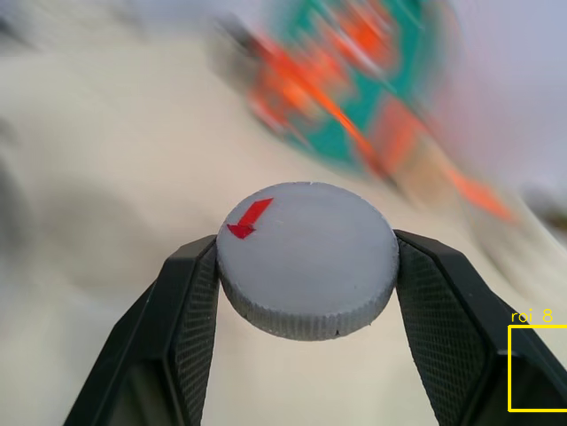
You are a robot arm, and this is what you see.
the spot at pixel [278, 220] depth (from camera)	10.0 centimeters
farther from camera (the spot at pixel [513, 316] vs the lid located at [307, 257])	the lid located at [307, 257]
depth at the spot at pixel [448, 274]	7.1 centimeters
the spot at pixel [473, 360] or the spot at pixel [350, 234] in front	the spot at pixel [473, 360]
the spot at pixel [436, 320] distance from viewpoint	7.3 centimeters
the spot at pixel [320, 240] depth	9.4 centimeters
